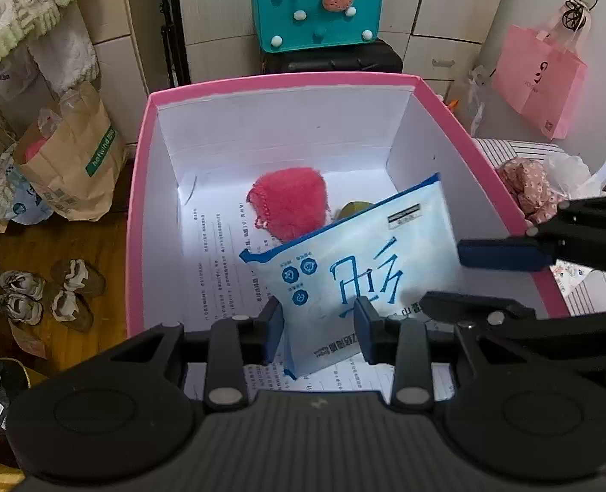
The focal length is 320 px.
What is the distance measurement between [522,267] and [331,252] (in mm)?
101

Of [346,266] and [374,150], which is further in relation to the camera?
[374,150]

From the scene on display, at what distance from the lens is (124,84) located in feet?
2.791

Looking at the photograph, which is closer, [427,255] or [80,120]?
[427,255]

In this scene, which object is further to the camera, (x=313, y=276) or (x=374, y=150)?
(x=374, y=150)

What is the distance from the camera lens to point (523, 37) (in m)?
0.643

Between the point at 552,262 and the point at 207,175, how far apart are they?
256mm

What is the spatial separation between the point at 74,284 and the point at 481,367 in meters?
1.106

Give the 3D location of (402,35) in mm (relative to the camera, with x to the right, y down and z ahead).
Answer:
(318, -680, 840)

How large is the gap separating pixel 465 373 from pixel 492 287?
0.134m

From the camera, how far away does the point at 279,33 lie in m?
0.606

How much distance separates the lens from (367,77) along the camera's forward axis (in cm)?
21.3

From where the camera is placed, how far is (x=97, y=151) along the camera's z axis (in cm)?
75.3

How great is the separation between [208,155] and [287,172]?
66 mm

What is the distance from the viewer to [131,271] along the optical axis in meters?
0.127

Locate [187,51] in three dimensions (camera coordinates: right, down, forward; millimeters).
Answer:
(-327, -535, 729)

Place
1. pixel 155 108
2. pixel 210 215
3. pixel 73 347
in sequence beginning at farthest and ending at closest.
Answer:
pixel 73 347 > pixel 210 215 > pixel 155 108

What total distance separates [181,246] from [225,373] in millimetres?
192

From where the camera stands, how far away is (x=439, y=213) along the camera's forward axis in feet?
0.548

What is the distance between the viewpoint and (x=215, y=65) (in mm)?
799

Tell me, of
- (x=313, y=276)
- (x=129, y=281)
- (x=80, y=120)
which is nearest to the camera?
(x=129, y=281)

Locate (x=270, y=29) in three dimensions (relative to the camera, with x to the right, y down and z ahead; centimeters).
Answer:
(-7.7, -47.6, 58.9)

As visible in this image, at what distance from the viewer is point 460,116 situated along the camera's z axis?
1076 mm
